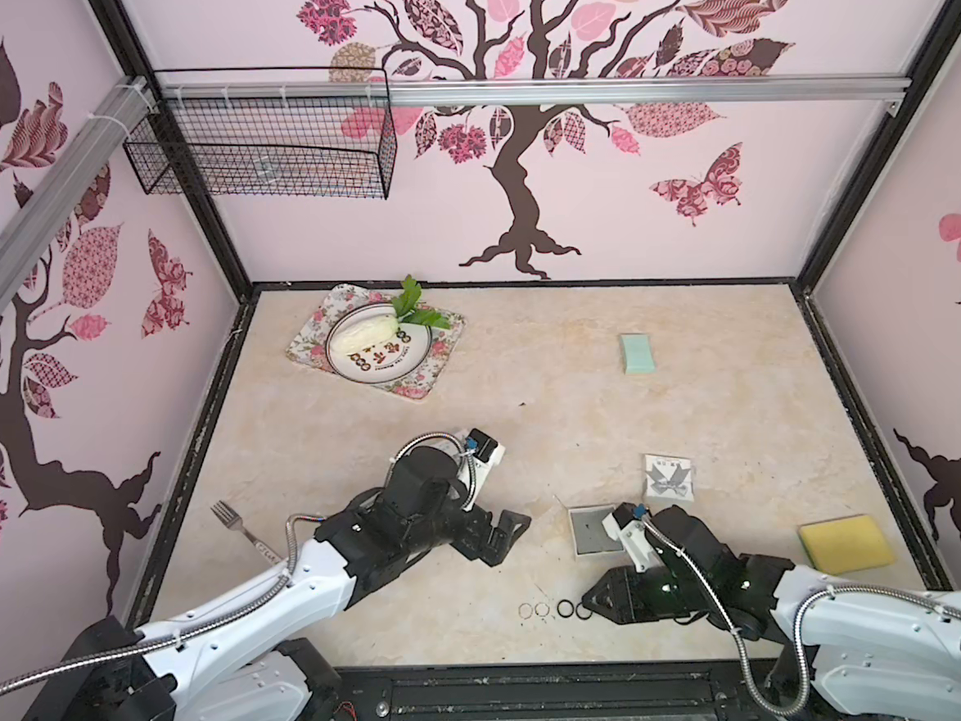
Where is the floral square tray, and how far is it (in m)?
(357, 333), 1.082 m
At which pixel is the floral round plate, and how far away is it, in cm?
(367, 343), 109.6 cm
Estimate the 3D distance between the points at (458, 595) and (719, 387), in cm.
57.9
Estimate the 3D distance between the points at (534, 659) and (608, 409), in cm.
42.2
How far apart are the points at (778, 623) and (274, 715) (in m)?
0.52
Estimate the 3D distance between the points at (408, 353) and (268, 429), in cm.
27.5
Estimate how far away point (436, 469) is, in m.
0.64
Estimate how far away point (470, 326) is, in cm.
115.5
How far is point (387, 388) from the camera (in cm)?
106.6
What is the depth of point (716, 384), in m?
1.09
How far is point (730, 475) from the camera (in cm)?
96.3
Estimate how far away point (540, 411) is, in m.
1.04
